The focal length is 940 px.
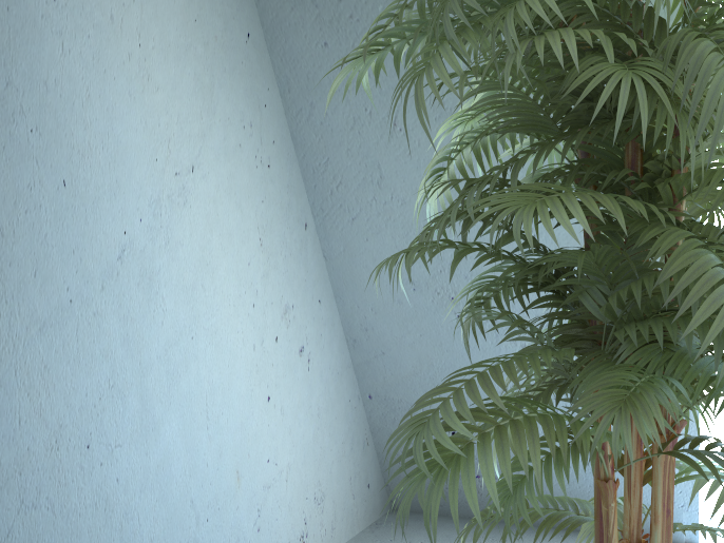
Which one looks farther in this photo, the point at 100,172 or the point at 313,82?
the point at 313,82

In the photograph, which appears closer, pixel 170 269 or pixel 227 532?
pixel 170 269

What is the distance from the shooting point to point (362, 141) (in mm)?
2629

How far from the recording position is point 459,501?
3456mm

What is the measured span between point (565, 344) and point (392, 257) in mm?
328

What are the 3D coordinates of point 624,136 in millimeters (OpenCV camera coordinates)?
(404, -208, 1425)

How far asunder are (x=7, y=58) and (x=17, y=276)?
1.25 ft

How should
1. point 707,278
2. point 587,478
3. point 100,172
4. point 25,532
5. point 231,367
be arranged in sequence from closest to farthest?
point 707,278 → point 25,532 → point 100,172 → point 231,367 → point 587,478

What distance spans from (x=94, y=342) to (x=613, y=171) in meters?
1.07

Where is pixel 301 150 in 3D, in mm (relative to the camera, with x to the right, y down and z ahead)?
(-176, -352, 2712)

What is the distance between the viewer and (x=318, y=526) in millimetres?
2952

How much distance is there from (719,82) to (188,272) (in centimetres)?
145

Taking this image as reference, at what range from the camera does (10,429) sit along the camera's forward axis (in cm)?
167

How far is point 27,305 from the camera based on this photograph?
5.57 feet

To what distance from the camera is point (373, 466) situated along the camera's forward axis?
341 cm

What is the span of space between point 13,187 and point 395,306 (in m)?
1.52

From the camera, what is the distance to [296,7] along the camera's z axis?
2.44 metres

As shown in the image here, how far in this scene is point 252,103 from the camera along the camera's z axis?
97.3 inches

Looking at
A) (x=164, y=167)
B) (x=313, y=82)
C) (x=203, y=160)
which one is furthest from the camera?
(x=313, y=82)

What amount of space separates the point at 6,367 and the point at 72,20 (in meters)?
0.66

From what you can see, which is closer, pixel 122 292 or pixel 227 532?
pixel 122 292

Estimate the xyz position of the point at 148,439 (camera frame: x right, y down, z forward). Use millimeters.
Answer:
(-465, 365, 2065)

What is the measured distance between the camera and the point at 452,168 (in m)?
1.73
